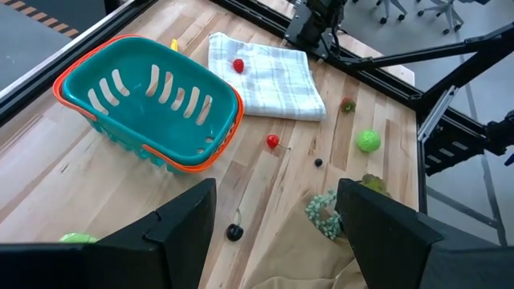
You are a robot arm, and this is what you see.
Do we move right or left to line up with the teal basket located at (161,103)?
Answer:
left
Camera distance of the teal basket (inches)? A rough figure will do.
Answer:
about 19 inches
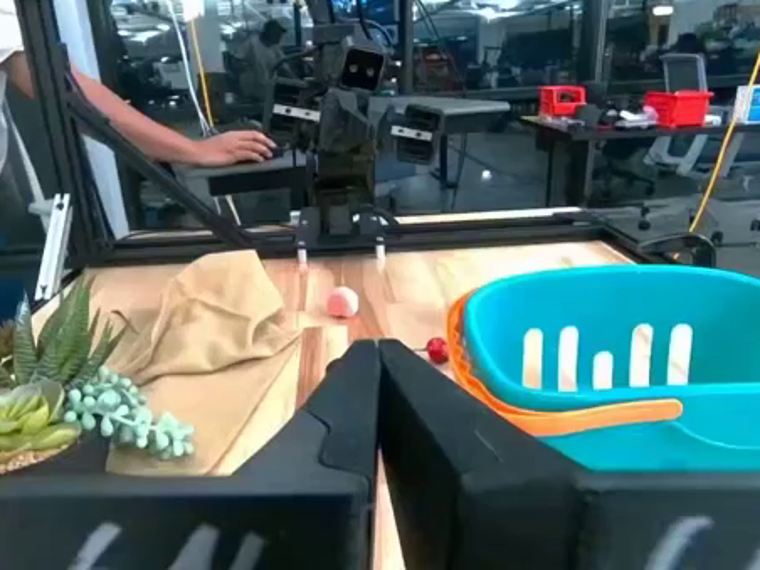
Do we move right or left to line up with the tan cloth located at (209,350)?
Answer:
left
Camera distance of the tan cloth (inches)? A rough figure will do.
Answer:
about 19 inches
